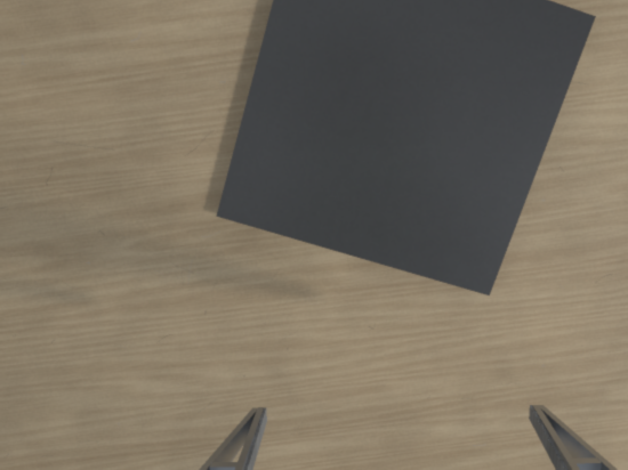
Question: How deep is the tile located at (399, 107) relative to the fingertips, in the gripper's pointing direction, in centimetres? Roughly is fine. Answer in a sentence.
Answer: Along the gripper's pointing direction, the tile located at (399, 107) lies ahead of the fingertips by 5 centimetres.

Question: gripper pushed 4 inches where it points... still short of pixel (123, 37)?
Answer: No

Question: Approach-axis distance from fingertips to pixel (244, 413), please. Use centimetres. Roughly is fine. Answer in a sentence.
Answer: The approach-axis offset between the TCP and pixel (244, 413) is 5 centimetres.

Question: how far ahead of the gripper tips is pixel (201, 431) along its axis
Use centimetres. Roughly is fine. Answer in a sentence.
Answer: For the fingertips to be even with pixel (201, 431), the arm must advance 5 centimetres.

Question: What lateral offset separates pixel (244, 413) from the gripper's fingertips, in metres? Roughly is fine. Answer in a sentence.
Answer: The horizontal offset in the image from the tool tip to pixel (244, 413) is 0.06 metres to the left.

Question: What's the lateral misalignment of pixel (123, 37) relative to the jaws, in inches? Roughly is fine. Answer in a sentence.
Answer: The lateral shift required before the jaws line up with pixel (123, 37) is 4 inches to the left.

